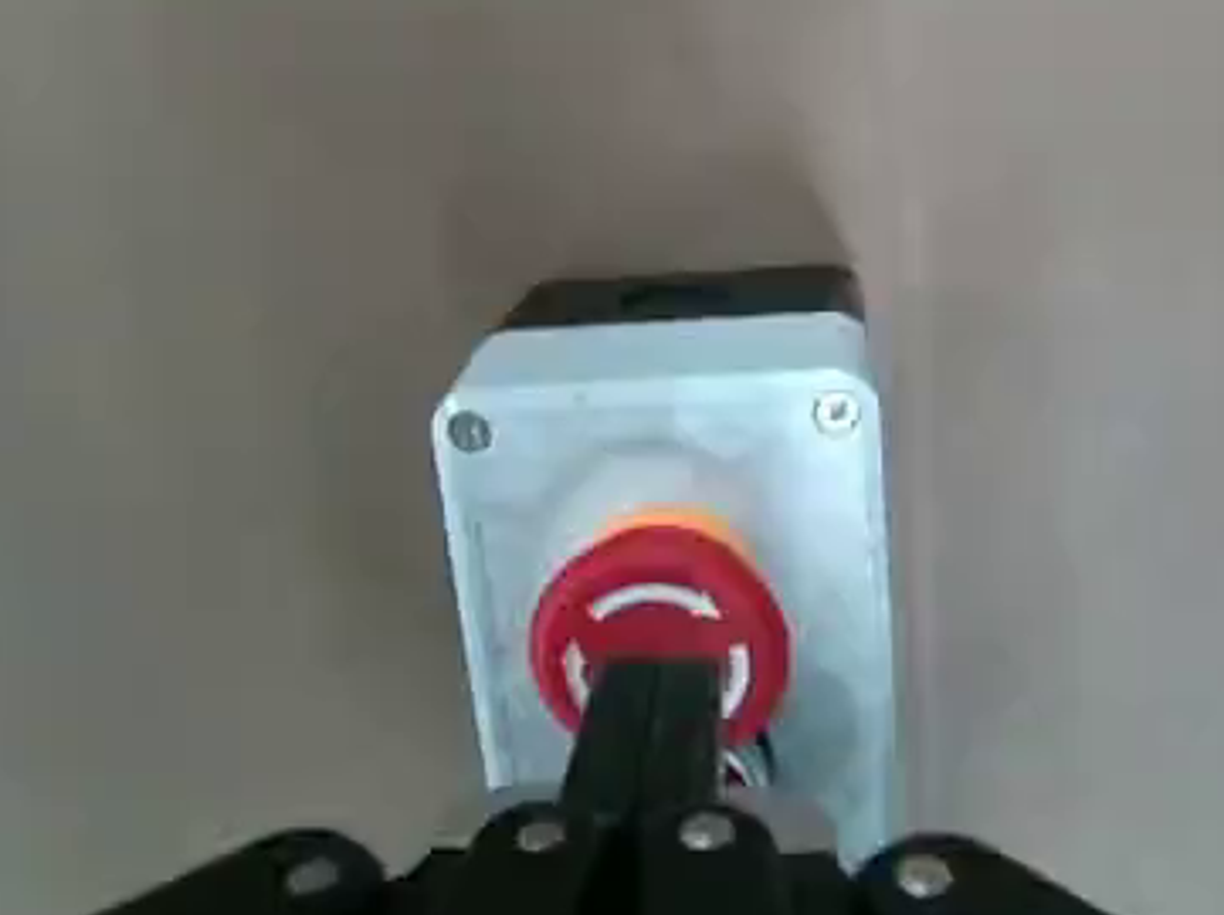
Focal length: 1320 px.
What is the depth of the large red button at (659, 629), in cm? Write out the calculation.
Real span: about 3.8 cm
Opposite edges: (535, 619), (788, 641)
Apparent span = sqrt((788 - 535)^2 + (641 - 619)^2) = 254 px
Depth = focal length * real span / apparent span = 1320 * 3.8 / 254 = 19.7 cm
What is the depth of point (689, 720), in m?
0.135
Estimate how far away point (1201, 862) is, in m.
0.303
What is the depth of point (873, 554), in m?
0.210
